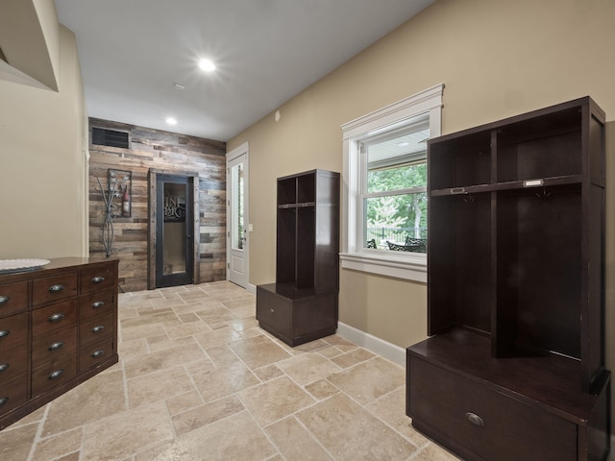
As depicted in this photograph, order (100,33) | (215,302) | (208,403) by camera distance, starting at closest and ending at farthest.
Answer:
(208,403) < (100,33) < (215,302)

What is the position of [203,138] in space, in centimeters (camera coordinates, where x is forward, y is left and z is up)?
(587, 214, 188)

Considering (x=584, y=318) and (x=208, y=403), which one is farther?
(x=208, y=403)

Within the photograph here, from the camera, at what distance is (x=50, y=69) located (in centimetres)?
232

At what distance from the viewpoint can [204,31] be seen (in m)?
2.61

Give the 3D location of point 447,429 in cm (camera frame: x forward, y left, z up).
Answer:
(154, -76, -108)

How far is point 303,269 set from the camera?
3359 millimetres

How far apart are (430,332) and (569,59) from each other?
1.80 m

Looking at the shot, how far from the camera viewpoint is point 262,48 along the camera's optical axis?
2.87 meters

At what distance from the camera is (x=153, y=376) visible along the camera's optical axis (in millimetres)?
2316

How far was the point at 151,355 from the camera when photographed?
269 cm

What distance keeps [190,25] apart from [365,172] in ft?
6.94

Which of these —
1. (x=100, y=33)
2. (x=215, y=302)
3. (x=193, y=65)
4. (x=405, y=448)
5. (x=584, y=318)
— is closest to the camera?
(x=584, y=318)

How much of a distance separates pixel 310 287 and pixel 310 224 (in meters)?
0.76

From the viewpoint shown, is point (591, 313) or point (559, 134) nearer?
point (591, 313)

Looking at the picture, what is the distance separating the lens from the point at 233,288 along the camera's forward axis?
213 inches

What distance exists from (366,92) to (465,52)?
95cm

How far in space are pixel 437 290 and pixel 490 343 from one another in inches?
16.6

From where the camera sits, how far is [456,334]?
1.94m

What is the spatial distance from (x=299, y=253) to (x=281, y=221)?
1.55 ft

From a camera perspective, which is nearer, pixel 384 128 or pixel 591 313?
pixel 591 313

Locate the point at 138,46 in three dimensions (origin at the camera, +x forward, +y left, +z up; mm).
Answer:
(2859, 1688, 1842)

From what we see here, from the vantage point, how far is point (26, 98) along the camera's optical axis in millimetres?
2410
